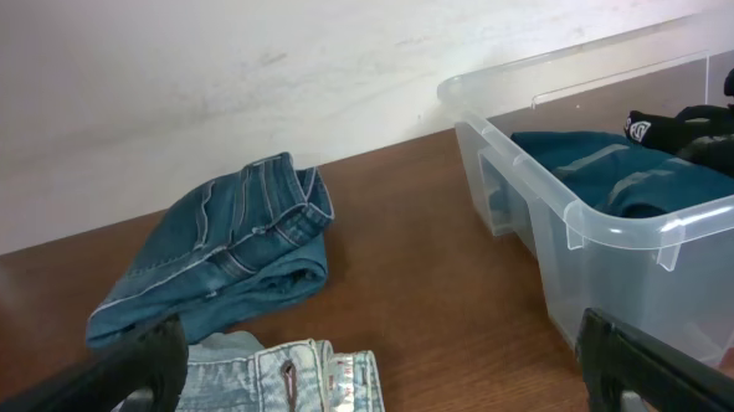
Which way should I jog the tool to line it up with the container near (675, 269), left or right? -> right
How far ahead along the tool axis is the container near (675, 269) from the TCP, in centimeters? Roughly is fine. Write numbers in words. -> eight centimetres
